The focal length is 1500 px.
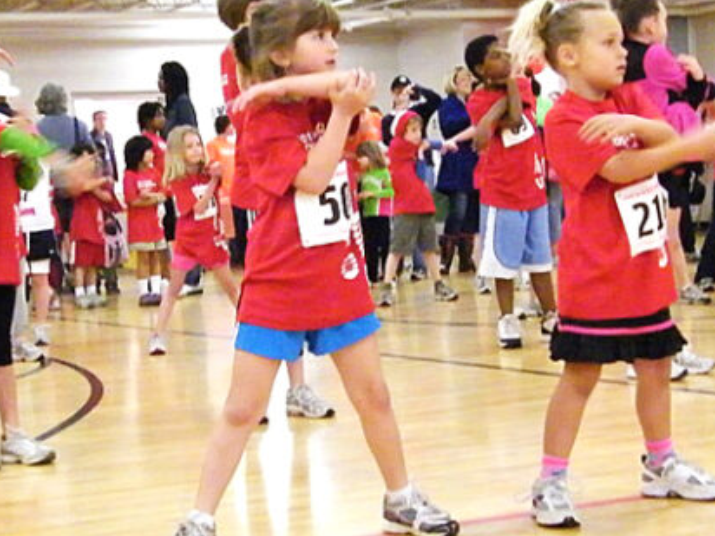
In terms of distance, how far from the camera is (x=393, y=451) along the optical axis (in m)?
4.15

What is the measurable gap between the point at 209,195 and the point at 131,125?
1146 centimetres

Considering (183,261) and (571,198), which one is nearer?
(571,198)

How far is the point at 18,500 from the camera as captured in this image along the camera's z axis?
4.87m

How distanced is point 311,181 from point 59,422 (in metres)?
3.17

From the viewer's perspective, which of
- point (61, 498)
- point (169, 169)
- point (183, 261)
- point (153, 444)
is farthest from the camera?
point (169, 169)

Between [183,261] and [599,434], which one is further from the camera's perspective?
[183,261]

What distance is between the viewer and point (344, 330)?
403 centimetres

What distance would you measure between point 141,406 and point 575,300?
3.18 m

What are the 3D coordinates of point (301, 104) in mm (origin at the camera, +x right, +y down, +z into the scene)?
(-148, -427, 3927)

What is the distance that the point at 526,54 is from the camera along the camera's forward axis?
5.38 metres

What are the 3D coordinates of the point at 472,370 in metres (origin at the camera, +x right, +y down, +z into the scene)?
(0.58, 0.52, 7.67)

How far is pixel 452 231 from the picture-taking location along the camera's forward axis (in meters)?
14.8

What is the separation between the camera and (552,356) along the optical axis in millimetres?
4245

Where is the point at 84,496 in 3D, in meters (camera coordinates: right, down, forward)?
(-0.90, 0.75, 4.88)

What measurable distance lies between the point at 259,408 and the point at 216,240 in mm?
4552

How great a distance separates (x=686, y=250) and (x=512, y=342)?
6090 mm

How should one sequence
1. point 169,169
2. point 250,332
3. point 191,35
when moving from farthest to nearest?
1. point 191,35
2. point 169,169
3. point 250,332

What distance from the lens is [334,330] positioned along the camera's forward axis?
4030 mm

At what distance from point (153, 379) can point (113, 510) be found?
3369 mm

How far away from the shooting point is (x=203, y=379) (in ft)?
26.1

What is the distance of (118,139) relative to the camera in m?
19.5

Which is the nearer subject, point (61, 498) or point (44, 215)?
point (61, 498)
